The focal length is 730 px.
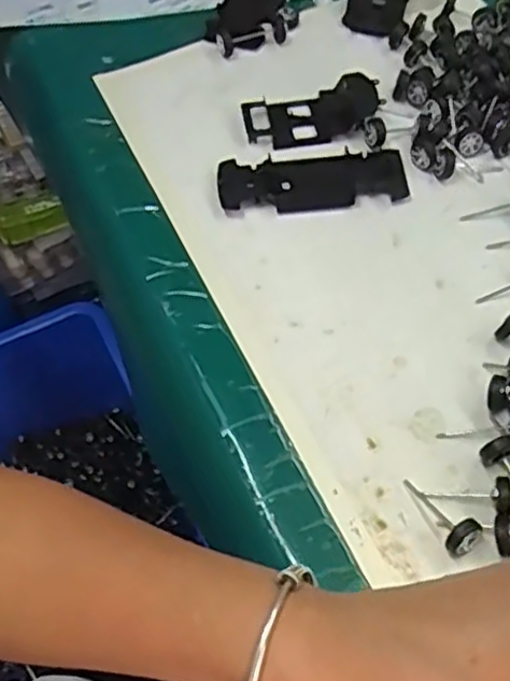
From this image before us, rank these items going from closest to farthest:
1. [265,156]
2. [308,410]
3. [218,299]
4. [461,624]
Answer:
[461,624] → [308,410] → [218,299] → [265,156]

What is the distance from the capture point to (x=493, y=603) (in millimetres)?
220

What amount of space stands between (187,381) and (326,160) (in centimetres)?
18.9

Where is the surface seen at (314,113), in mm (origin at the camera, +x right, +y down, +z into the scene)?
(44, -166, 538)

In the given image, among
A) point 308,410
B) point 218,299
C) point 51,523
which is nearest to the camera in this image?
point 51,523

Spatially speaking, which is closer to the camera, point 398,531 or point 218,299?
point 398,531

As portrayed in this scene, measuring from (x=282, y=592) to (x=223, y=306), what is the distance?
0.735 ft

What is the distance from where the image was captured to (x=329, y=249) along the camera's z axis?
47.1 centimetres

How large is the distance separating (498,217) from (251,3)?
0.284 meters

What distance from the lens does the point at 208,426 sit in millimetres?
410

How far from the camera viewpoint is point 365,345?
42.6cm

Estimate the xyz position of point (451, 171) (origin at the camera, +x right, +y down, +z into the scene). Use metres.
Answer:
(0.132, -0.113, 0.489)

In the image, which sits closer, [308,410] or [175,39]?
[308,410]

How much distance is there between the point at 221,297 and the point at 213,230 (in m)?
0.053

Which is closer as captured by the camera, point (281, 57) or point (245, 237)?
point (245, 237)

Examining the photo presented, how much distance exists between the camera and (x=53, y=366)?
1075mm

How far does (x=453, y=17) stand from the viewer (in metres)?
0.573

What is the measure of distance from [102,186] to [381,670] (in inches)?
15.02

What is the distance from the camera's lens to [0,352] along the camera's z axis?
39.47 inches

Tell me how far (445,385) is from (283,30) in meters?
0.330

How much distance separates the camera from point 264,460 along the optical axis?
392 millimetres

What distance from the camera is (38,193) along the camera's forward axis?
2.933 feet

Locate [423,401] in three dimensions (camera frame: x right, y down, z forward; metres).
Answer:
(0.095, 0.034, 0.404)
